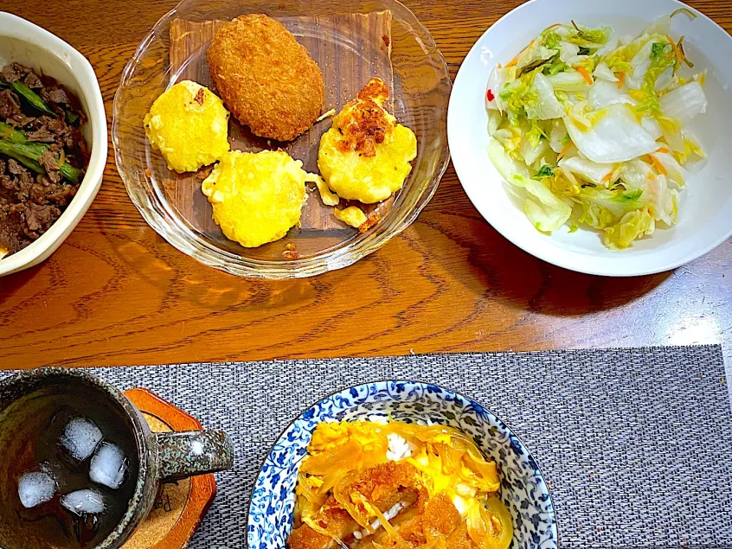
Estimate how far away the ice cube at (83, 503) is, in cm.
39.3
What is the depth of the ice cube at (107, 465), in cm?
39.2
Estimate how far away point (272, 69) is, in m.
0.49
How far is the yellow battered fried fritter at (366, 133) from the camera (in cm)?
48.7
